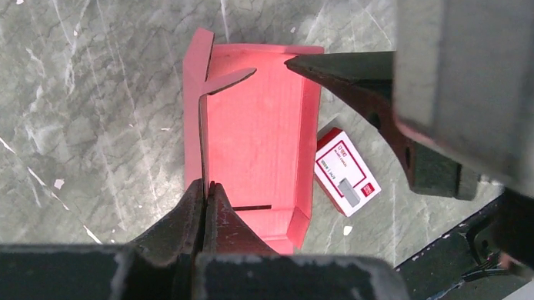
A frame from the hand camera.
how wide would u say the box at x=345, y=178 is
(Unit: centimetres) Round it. approx. 4 centimetres
